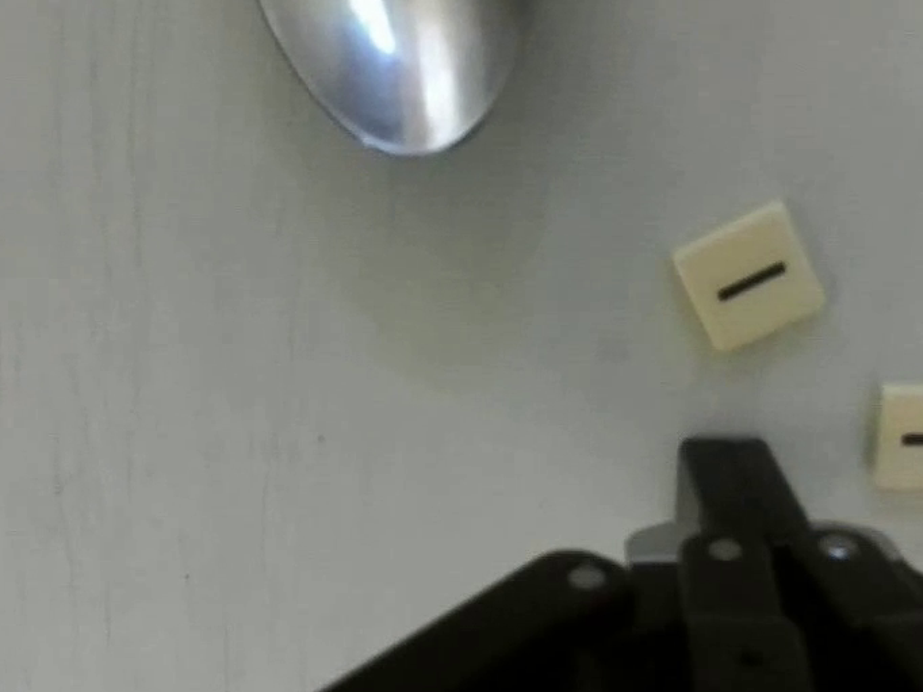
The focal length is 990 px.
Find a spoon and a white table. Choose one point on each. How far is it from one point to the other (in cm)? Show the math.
Spoon: at (399, 11), depth ≈ 11.9 cm
White table: at (194, 458), depth ≈ 17.0 cm
Gap in the image plane ≈ 7.2 cm
Depth gap = 17.0 - 11.9 = 5.1 cm
Total distance = √(gap in the image plane² + depth gap²) = √(7.2² + 5.1²) = 8.8 cm
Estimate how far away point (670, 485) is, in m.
0.170
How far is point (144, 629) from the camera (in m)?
0.185
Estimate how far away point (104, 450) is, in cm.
17.0
